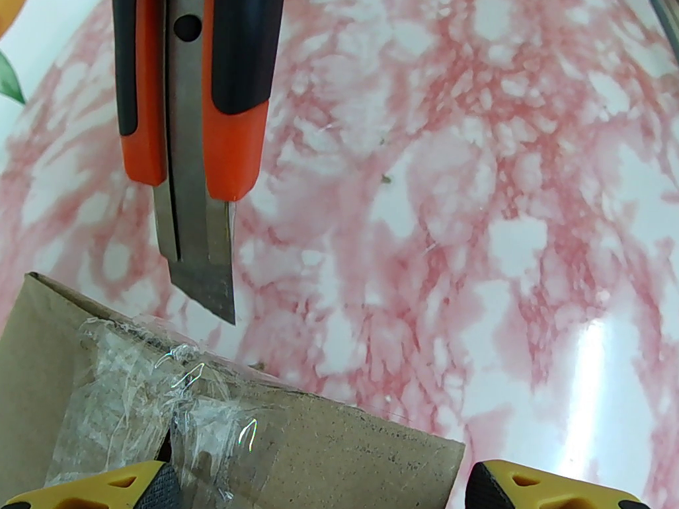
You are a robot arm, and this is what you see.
In photo terms, if a rope tied to the blade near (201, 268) is pulled leftwards, does the blade move toward the centre or away from the centre?
Away from the centre

If you stood in front of the camera looking at it, would the blade be on your right?
Yes

